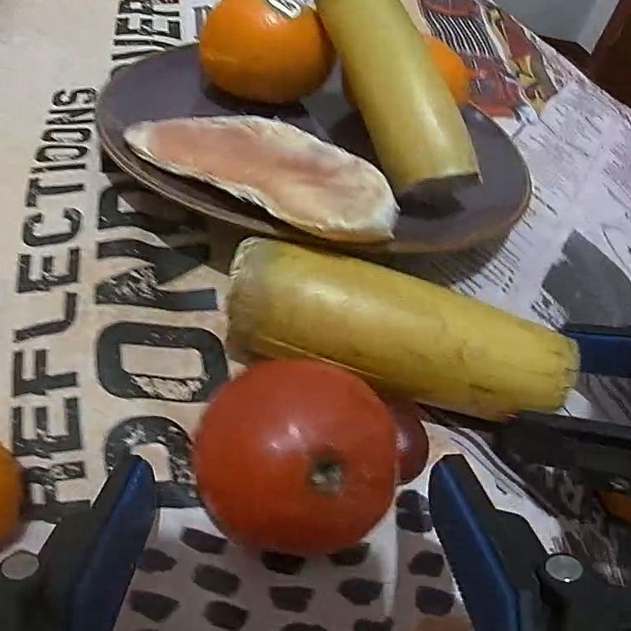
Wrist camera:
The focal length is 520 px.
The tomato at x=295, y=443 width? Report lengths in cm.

Width-wise, the tomato at x=295, y=443 comes in at 5 cm.

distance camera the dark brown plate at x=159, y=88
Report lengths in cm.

The estimated depth of the dark brown plate at x=159, y=88 from the camera is 22 cm.

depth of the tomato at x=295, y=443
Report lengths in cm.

From the lens, the tomato at x=295, y=443 is about 11 cm away.

